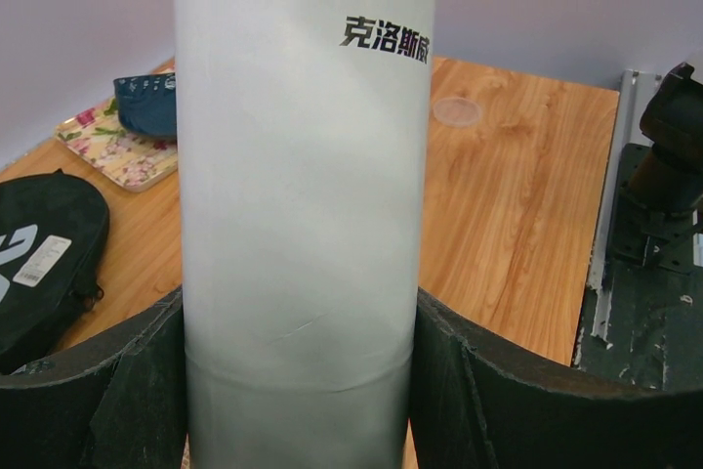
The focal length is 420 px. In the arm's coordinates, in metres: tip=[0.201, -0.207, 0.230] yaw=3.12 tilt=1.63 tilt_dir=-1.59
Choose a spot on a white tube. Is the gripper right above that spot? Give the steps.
White tube: pixel (305, 97)
Spot straight below the gripper: (328, 463)
Offset right in the image ≈ 0.008 m (measured in the arm's xy plane; from this camera angle, the point appears left of the landing spot)
Offset up in the image ≈ -0.015 m (measured in the arm's xy plane; from this camera angle, the point appears above the landing spot)
Image right, in the arm's axes = (cos(yaw), sin(yaw)) = (cos(3.12), sin(3.12)) = (-1.000, 0.022)
Image up, in the arm's axes = (-sin(yaw), cos(yaw)) = (-0.022, -1.000)
Move = offset right * image right + offset up * image up = 0.008 * (-1.000, 0.022) + (-0.015) * (-0.022, -1.000) = (-0.008, 0.015) m
New position = tip + move = (0.201, -0.207) + (-0.008, 0.015) = (0.193, -0.192) m
Length of the move = sqrt((-0.008)^2 + 0.015^2) = 0.017 m
Lined up (within 0.02 m)? 0.017 < 0.02, so yes
